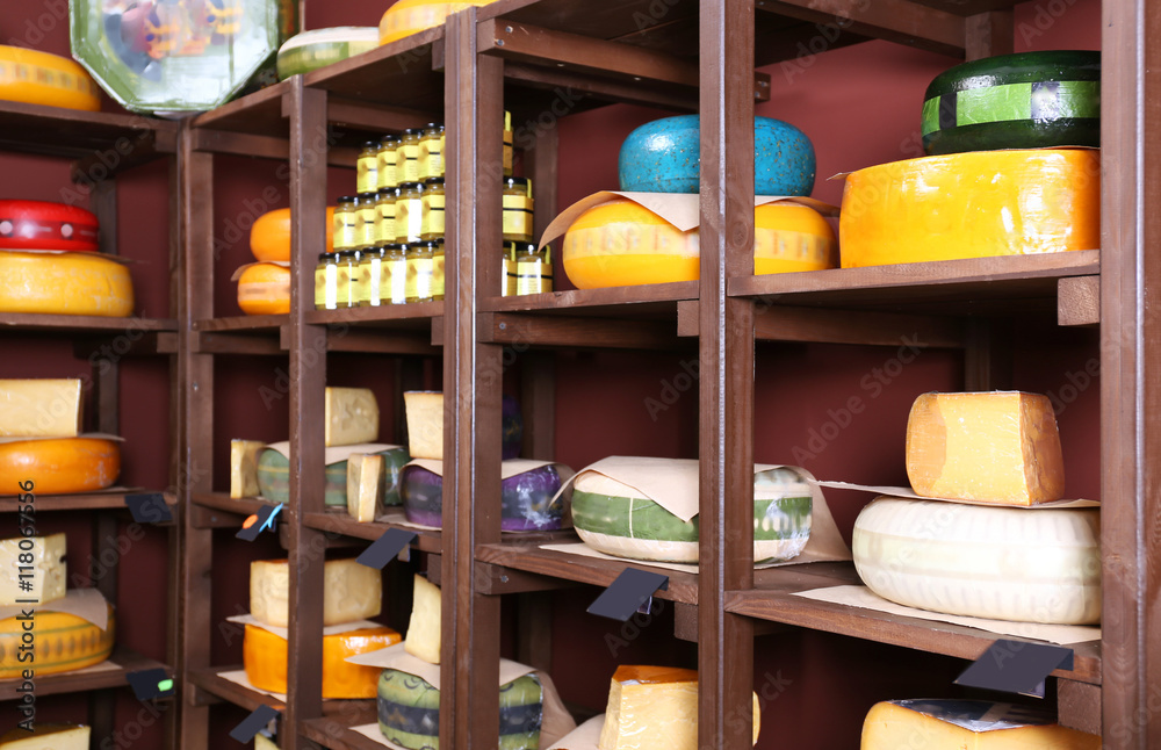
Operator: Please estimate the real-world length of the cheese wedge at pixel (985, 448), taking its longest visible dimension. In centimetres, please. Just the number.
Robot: 17.7
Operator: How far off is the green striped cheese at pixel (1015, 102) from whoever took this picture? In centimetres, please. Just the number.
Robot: 195.2
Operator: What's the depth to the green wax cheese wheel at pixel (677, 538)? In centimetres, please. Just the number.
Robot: 227.7
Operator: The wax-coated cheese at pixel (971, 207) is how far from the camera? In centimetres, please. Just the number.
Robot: 190.3
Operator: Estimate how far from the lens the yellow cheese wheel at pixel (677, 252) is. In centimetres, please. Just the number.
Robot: 225.2
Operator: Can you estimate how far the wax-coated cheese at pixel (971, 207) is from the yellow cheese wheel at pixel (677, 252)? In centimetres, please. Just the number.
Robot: 46.0
